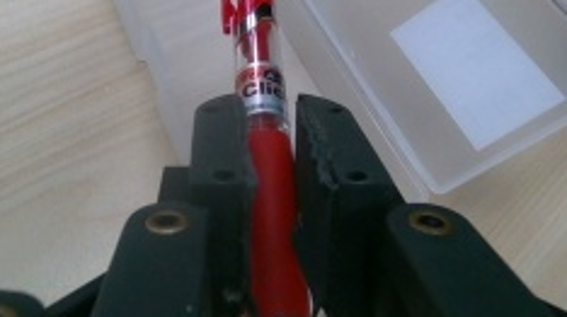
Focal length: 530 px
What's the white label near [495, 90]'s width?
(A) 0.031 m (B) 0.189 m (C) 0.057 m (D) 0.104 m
A
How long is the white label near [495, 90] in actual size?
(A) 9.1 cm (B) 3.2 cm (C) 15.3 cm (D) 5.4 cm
D
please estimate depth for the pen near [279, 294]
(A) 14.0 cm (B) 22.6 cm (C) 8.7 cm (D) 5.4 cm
C
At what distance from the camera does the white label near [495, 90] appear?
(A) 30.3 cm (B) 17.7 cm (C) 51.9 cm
B
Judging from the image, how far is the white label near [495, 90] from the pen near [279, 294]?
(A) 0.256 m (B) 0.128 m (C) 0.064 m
B
